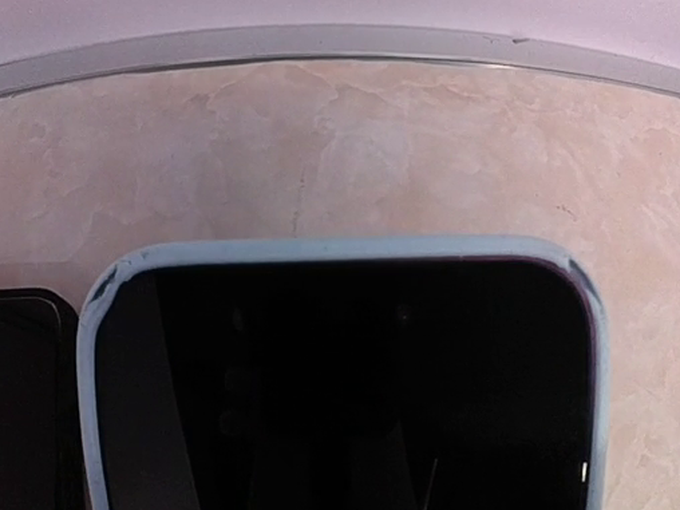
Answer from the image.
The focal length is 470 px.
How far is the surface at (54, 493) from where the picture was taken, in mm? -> 107 millimeters
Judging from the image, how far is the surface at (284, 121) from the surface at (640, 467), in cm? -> 18.3 centimeters
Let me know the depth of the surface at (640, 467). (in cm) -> 13.4 centimeters
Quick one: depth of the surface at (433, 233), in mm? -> 158 millimeters
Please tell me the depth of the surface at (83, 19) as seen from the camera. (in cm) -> 17.7 centimeters
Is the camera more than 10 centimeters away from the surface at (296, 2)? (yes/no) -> yes
